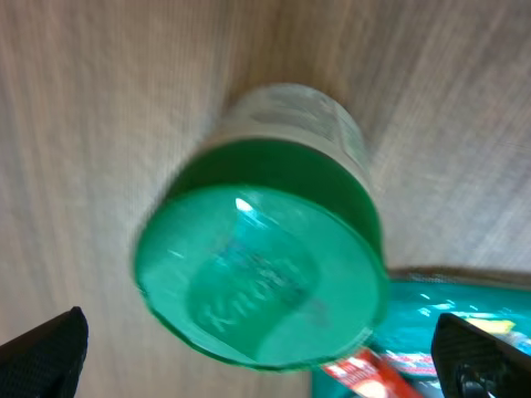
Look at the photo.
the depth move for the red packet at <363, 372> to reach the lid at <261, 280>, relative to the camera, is closer
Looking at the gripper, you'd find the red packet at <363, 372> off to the right in this shot.
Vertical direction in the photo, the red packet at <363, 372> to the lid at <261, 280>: up.
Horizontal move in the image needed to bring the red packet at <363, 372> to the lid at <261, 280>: left.
